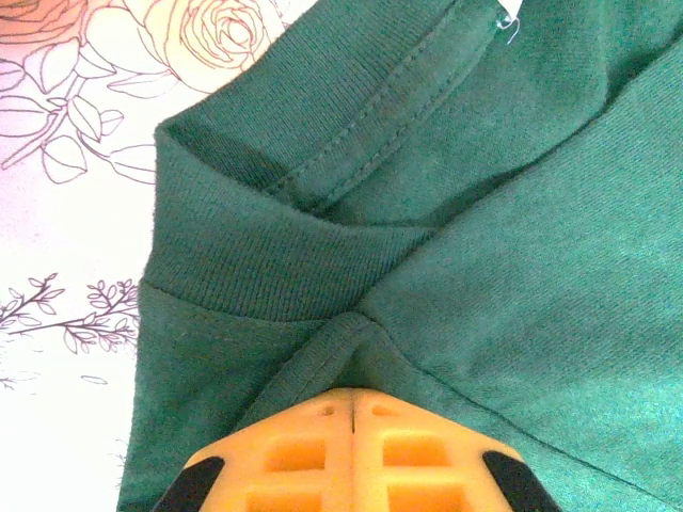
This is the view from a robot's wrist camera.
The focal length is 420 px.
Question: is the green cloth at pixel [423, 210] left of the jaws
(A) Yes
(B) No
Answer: B

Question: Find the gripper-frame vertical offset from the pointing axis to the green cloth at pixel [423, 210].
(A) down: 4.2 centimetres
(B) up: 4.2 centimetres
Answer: B

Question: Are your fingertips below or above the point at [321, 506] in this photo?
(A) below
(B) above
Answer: B

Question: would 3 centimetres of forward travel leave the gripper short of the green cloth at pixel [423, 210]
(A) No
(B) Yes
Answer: A

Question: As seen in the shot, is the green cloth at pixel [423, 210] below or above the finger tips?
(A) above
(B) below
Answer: A

